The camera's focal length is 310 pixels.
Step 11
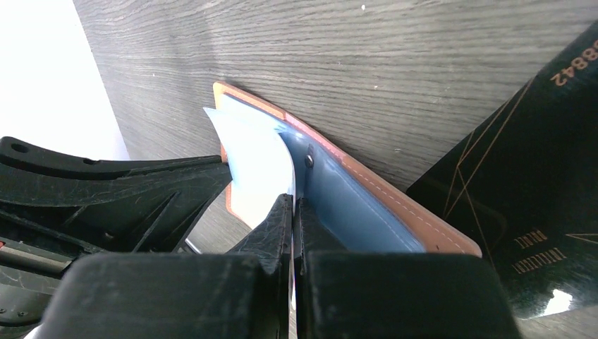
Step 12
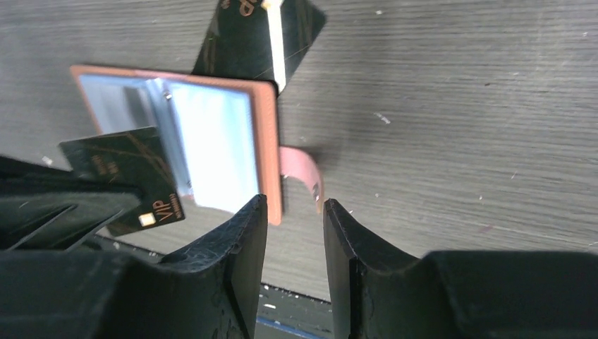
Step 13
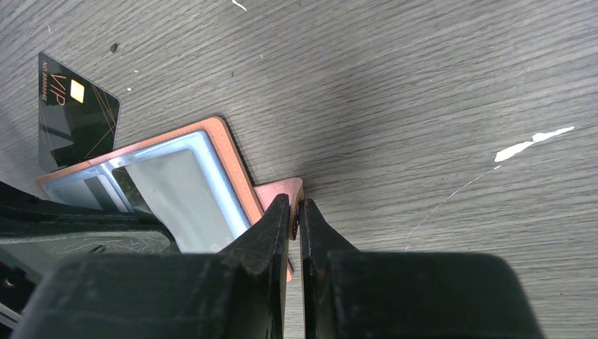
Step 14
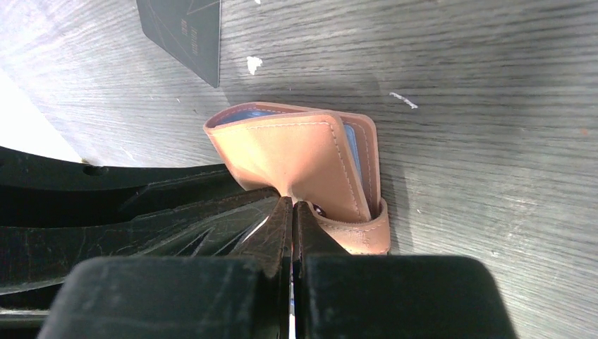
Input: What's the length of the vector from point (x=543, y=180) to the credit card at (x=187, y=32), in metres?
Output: 0.150
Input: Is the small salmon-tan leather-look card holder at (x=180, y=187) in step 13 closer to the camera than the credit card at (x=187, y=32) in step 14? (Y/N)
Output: N
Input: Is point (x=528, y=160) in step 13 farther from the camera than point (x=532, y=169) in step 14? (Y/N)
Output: Y
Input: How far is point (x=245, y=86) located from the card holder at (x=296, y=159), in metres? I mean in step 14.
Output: 0.046
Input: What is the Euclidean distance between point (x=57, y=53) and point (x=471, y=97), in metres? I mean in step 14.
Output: 0.330
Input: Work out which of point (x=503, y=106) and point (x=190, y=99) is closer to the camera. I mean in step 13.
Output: point (x=503, y=106)
